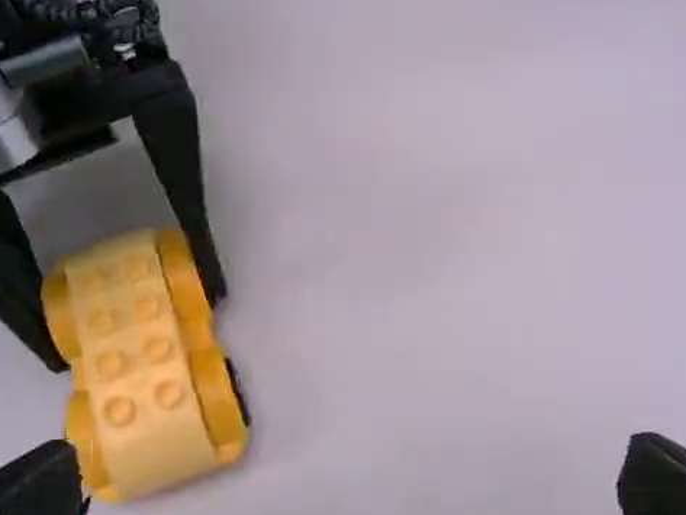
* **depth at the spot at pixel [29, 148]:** 14.0 centimetres.
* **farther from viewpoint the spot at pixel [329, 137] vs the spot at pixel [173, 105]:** The spot at pixel [329, 137].
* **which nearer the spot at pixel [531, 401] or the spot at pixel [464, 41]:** The spot at pixel [531, 401].
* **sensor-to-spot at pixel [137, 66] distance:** 18.3 centimetres.
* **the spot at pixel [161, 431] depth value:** 18.2 centimetres.
